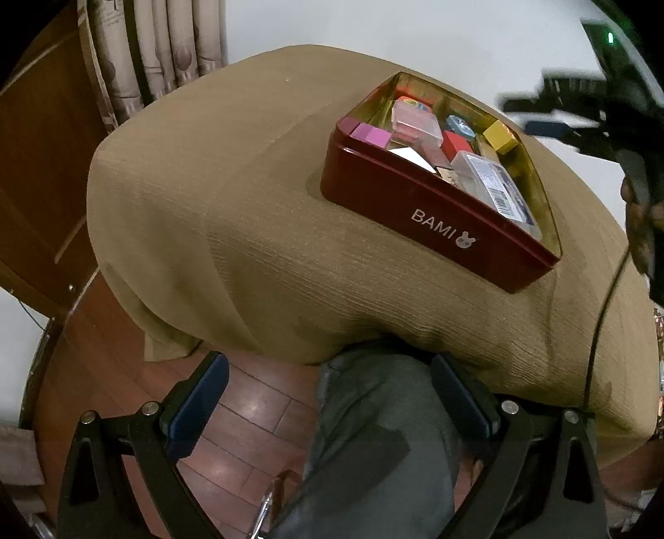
- Locate the dark red tin with one point.
- 432,216
- If I drew a straight line from the red block located at 455,143 to the point at 238,222, how long would it be (inches)? Reply in plain English.
- 8.2 inches
- Find a pink block and give the pixel.
- 372,135
- Locate the yellow block with one point.
- 500,139
